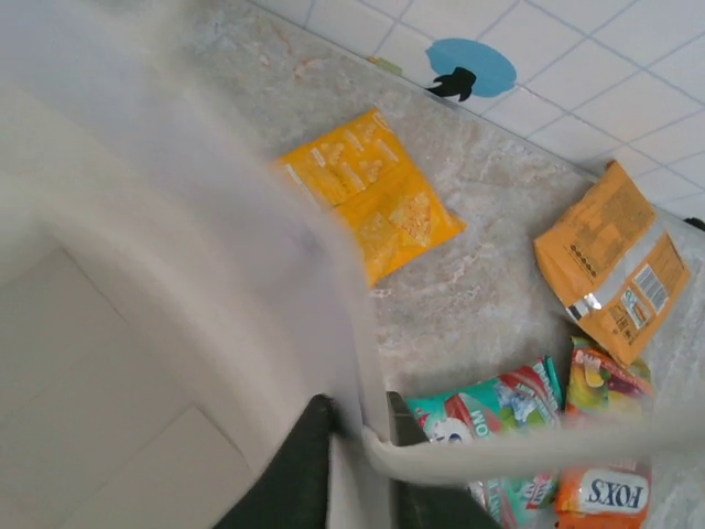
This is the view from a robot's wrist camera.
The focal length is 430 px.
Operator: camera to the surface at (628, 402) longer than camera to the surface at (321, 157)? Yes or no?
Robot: yes
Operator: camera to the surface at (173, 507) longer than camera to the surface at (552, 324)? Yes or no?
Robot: no
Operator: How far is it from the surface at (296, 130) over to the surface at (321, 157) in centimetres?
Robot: 3.5 cm
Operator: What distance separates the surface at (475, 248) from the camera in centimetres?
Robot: 40.3 cm
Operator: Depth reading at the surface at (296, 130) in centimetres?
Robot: 35.9 cm
